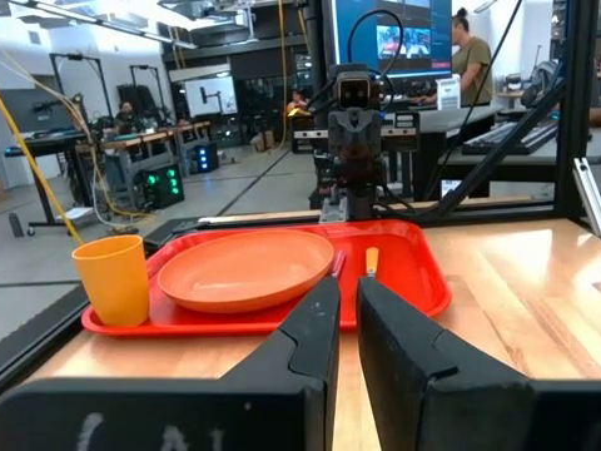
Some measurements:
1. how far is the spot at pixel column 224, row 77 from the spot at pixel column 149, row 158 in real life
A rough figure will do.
1.7 m
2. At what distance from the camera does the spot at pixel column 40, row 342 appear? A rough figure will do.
0.5 m
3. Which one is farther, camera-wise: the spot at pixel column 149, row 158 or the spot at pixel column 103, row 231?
The spot at pixel column 149, row 158
